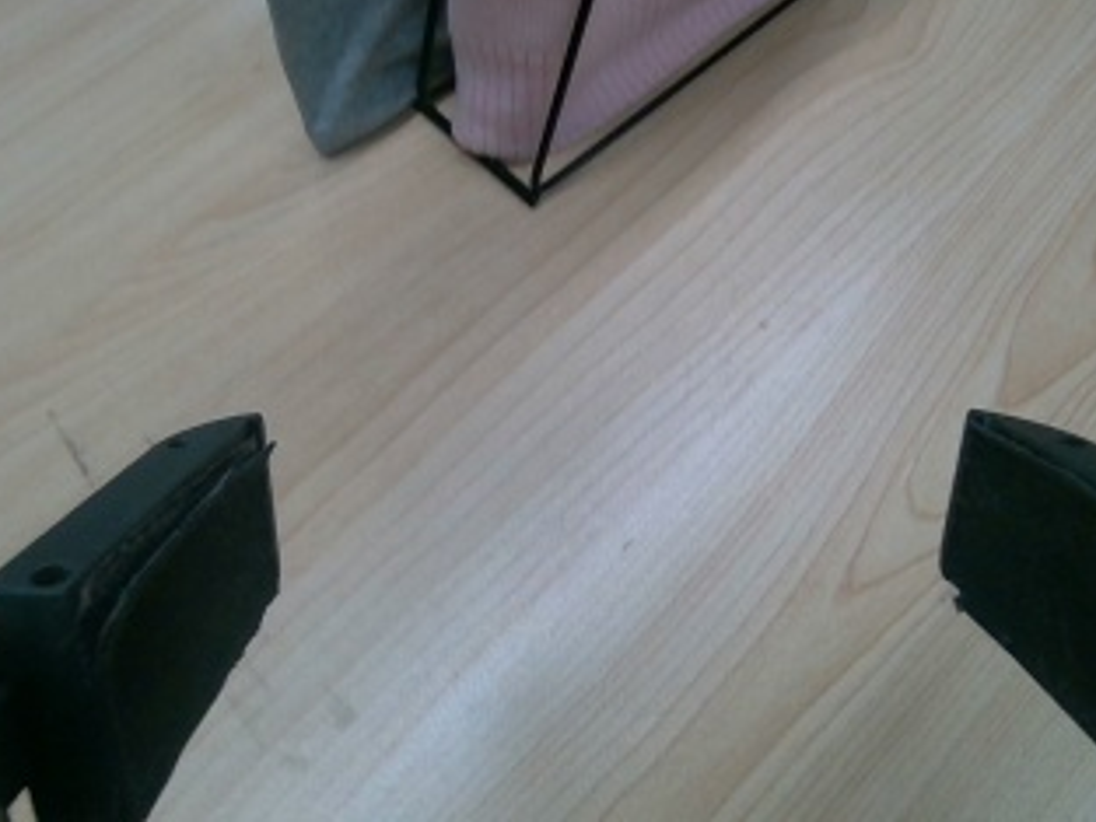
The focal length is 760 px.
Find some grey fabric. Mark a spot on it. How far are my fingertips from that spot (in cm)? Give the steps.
Where the fingertips would meet: pixel (591, 453), depth: about 11.4 cm
Grey fabric: pixel (348, 26), depth: about 24.7 cm
Forward = object depth - fingertip depth = 24.7 - 11.4 = 13.3 cm
Right of the fingertips: about -6.8 cm
Down from the fingertips: about -13.1 cm
Distance = sqrt(forward^2 + right^2 + down^2) = sqrt(13.3^2 + (-6.8)^2 + (-13.1)^2) = 19.9 cm
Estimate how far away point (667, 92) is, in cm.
27.1
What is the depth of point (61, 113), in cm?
30.1
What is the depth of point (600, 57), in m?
0.247
